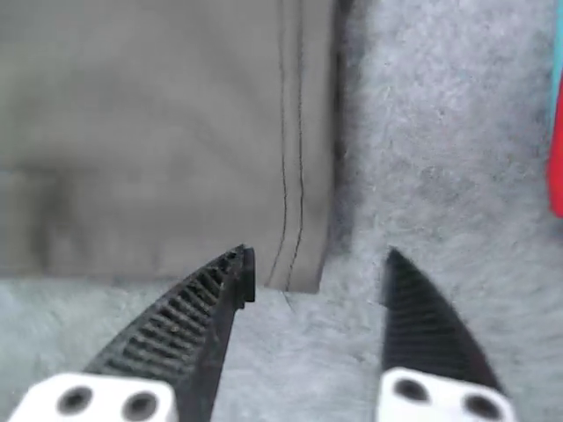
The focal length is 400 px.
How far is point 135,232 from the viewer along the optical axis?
178 mm

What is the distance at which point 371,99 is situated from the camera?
15.5cm

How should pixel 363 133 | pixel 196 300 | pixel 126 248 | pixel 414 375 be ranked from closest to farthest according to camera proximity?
1. pixel 414 375
2. pixel 196 300
3. pixel 363 133
4. pixel 126 248

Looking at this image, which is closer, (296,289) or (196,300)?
(196,300)

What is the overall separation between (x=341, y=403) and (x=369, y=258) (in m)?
0.067

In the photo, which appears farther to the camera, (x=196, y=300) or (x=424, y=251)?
(x=424, y=251)

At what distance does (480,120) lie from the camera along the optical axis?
151 millimetres

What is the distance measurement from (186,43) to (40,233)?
109 millimetres

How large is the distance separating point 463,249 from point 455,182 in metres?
0.027

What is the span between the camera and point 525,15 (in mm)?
144

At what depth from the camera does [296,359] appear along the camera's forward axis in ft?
0.579

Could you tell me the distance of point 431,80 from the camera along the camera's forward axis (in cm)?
15.1

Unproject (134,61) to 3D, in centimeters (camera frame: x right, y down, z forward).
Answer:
(-5.9, -6.0, 16.7)

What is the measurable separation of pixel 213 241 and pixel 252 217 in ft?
0.067

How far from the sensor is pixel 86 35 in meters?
0.168

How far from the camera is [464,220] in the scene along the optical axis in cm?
15.7

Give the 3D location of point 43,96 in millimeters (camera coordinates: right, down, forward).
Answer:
(-102, -48, 175)

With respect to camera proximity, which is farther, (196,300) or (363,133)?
(363,133)

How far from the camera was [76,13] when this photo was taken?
16.7cm

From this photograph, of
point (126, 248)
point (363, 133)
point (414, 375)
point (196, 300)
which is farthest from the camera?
point (126, 248)

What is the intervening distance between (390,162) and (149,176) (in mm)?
101

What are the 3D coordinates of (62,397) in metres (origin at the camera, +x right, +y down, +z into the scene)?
(-0.039, 0.035, 0.073)

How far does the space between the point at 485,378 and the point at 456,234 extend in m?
0.088
